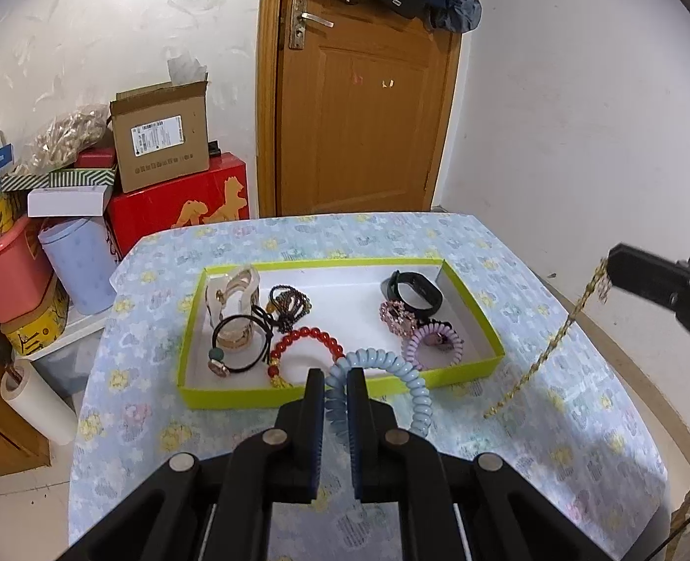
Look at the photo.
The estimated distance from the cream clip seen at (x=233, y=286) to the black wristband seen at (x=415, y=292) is twenty centimetres.
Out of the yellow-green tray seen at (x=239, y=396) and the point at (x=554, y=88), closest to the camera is the yellow-green tray seen at (x=239, y=396).
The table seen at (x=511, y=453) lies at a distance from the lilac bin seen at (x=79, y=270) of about eighty-five centimetres.
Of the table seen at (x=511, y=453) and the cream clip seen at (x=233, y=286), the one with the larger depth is the cream clip.
